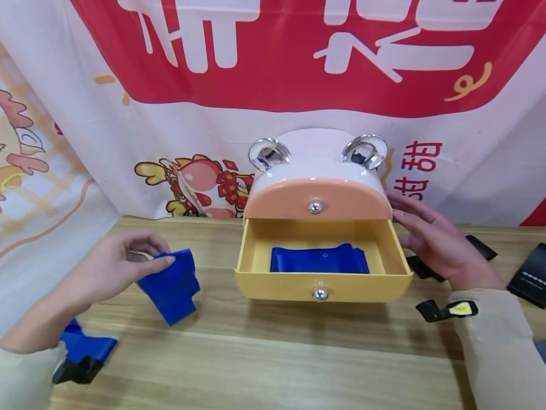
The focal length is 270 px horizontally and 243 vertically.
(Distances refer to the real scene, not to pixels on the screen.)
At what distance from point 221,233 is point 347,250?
1.052 ft

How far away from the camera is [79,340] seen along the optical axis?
1.529 feet

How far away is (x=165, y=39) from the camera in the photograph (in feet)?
1.322

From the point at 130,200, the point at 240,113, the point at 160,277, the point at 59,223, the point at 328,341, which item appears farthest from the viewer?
the point at 130,200

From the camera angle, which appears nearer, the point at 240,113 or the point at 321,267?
the point at 321,267

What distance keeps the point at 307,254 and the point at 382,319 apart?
0.568 ft

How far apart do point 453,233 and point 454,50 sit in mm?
279

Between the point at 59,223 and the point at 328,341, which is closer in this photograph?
the point at 328,341

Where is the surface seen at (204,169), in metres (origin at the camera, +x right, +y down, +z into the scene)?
(-0.147, -0.084, 0.586)

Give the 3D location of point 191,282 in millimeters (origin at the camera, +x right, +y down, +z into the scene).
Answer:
(-130, 136, 433)

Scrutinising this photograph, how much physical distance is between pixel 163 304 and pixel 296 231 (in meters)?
0.252

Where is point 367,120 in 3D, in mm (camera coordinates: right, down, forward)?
(165, -163, 479)

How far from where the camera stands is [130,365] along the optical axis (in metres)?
0.426

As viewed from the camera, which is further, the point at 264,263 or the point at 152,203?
the point at 152,203

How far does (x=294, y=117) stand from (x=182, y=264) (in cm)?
33.1

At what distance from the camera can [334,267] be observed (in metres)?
0.414

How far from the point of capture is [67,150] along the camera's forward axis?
0.581 meters

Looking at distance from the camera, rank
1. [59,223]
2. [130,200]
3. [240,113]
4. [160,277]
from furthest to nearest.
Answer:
[130,200], [59,223], [240,113], [160,277]

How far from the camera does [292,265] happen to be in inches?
16.69

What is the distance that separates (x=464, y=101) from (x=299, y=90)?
0.851ft

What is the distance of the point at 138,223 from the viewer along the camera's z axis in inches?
27.97

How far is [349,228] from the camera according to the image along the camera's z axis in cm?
49.1

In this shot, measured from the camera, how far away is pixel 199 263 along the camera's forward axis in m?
0.574
